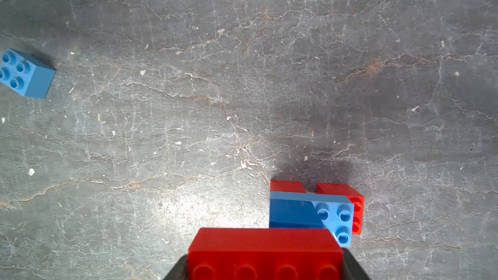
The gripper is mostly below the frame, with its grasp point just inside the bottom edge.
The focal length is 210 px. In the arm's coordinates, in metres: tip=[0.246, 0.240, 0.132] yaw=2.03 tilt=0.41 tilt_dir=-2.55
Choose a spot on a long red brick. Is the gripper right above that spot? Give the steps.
Long red brick: at (264, 252)
Where the gripper would land: (262, 271)
Error right in the picture ~ 0.000 m
Error up in the picture ~ 0.012 m
Picture right, in the arm's axes = (cos(yaw), sin(yaw)) = (cos(2.03), sin(2.03)) = (-0.443, 0.896)
Picture up, in the arm's axes = (-sin(yaw), cos(yaw)) = (-0.896, -0.443)
Move = error right * picture right + error up * picture up = 0.000 * (-0.443, 0.896) + 0.012 * (-0.896, -0.443) = (-0.011, -0.005) m
Goal = tip + move = (0.246, 0.240) + (-0.011, -0.005) = (0.235, 0.235) m
Length of the move = sqrt((-0.011)**2 + (-0.005)**2) = 0.012 m
Lined up (within 0.02 m)? 0.012 < 0.02, so yes
